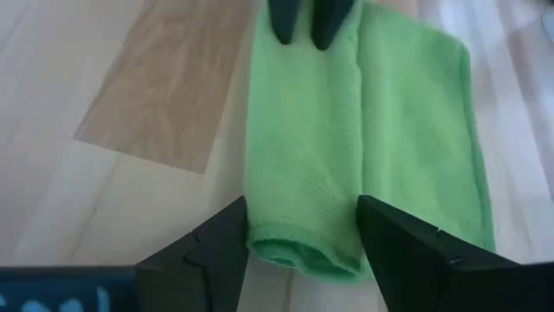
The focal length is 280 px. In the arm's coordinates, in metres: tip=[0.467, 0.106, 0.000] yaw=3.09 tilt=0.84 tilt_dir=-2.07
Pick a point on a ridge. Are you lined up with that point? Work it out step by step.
Ridge: pixel (303, 174)
Going straight down, the gripper lands at: (302, 204)
Offset right in the picture ≈ 0.001 m
Offset up in the picture ≈ 0.013 m
Picture right, in the arm's axes = (cos(yaw), sin(yaw)) = (cos(3.09), sin(3.09)) = (-0.999, 0.052)
Picture up, in the arm's axes = (-sin(yaw), cos(yaw)) = (-0.052, -0.999)
Move = offset right × picture right + offset up × picture up = 0.001 × (-0.999, 0.052) + 0.013 × (-0.052, -0.999) = (-0.002, -0.013) m
Goal = tip + move = (0.467, 0.106) + (-0.002, -0.013) = (0.465, 0.093) m
Distance to move = √((-0.002)² + (-0.013)²) = 0.013 m
Lined up (within 0.02 m)? 0.013 < 0.02, so yes
